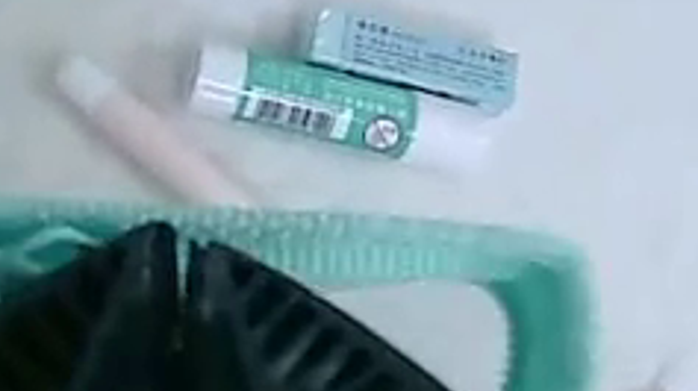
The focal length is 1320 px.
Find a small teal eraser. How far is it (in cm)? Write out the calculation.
Position in the image: (351, 42)
Opposite edges: (314, 29), (515, 86)
Apparent size = √((515 − 314)² + (86 − 29)²) = 209 px
True size ≈ 5.8 cm
Distance from the camera = focal length × true size ÷ apparent size = 1320 × 5.8 ÷ 209 = 36.6 cm
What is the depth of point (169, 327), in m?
0.128
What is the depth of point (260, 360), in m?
0.112
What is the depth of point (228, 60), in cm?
33.9
